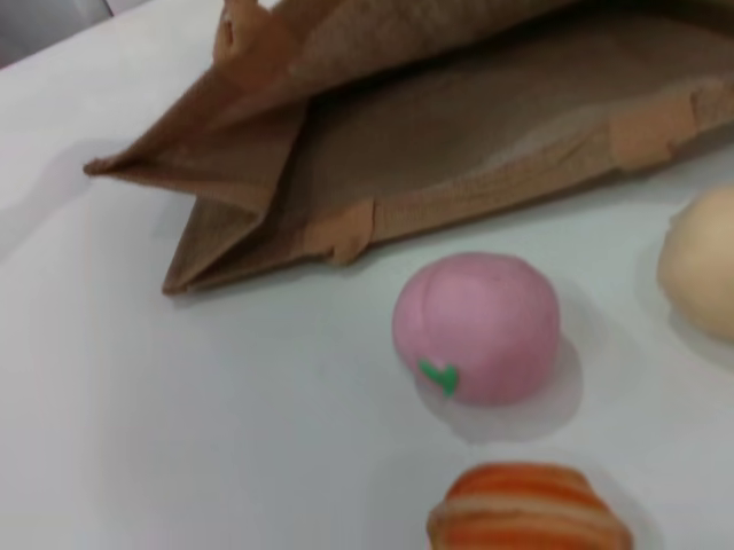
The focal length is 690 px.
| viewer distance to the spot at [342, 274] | 344 mm |
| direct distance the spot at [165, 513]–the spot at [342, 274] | 134 mm |
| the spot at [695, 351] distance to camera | 271 mm |
